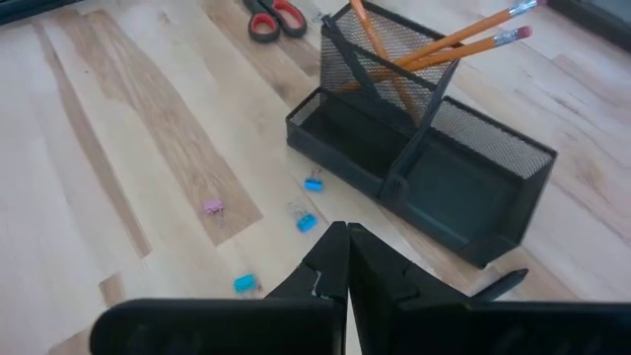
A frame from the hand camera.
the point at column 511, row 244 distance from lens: 22.0 centimetres
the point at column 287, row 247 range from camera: 26.5 centimetres
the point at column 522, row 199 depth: 27.1 centimetres
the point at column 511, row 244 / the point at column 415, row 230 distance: 7.4 centimetres
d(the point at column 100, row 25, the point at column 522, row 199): 51.0 centimetres
